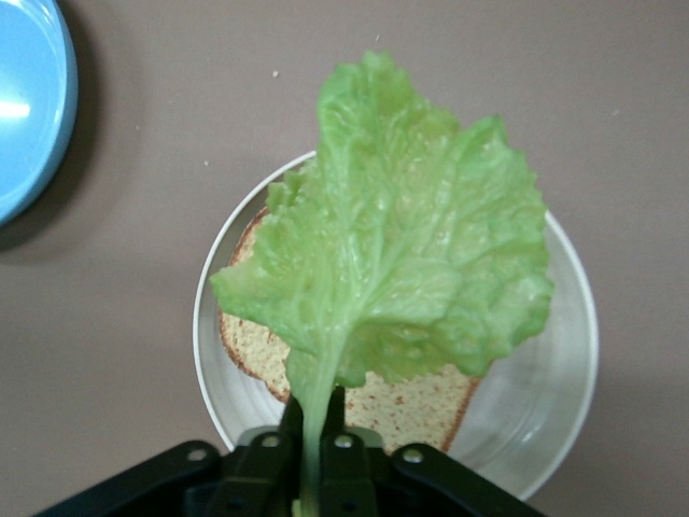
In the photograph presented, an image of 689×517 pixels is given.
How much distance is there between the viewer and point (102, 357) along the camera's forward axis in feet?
0.879

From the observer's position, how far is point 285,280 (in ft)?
0.474

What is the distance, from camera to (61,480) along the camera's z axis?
274 millimetres

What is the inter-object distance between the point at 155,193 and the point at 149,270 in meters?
0.049

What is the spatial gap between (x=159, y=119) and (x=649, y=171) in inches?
10.96

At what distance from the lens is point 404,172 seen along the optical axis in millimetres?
135

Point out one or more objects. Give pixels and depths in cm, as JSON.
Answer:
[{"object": "ruffled lettuce leaf", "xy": [393, 259], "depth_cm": 13.4}]

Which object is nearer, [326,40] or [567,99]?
[567,99]

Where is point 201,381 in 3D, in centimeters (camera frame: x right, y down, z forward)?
(-8.0, 6.7, 22.8)

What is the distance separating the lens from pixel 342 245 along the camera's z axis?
0.443 ft

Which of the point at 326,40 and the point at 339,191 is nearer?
the point at 339,191

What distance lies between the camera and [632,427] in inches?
8.11

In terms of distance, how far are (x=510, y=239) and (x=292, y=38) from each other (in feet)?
0.608

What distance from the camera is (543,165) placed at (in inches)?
8.49

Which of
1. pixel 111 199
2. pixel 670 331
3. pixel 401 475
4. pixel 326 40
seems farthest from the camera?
pixel 111 199

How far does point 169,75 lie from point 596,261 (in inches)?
10.65

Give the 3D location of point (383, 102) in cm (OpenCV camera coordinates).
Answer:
(1.2, -5.1, 13.5)

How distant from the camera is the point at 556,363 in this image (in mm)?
201
